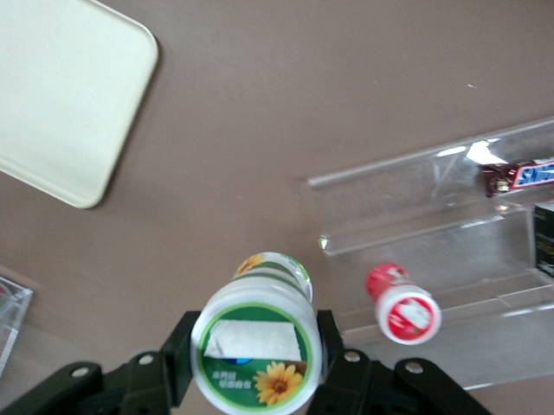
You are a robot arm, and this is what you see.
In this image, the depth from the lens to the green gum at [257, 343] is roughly 0.130 metres.
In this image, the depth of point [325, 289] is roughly 0.488 metres.
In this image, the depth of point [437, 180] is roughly 0.452 metres.
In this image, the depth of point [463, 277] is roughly 0.469 metres.
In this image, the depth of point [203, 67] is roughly 0.440 metres.
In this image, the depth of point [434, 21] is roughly 0.418 metres.
